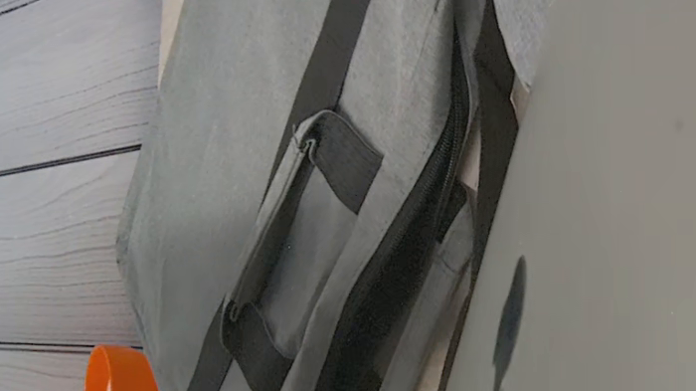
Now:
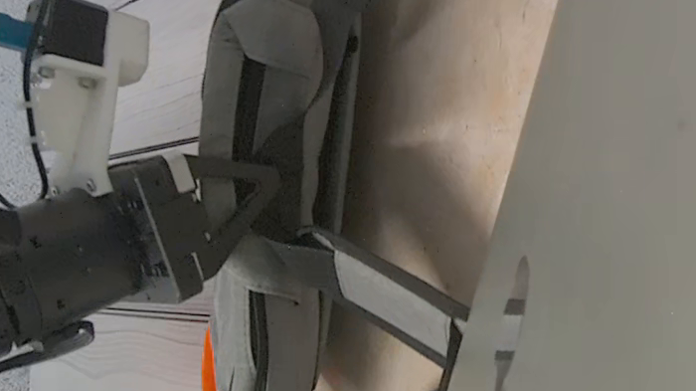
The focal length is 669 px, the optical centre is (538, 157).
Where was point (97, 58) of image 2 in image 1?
moved
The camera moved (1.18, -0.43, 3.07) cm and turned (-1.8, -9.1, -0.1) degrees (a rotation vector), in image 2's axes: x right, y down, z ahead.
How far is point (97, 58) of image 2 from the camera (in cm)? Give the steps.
Match in image 1: it moved, so can't triangulate
Depth: about 33.1 cm
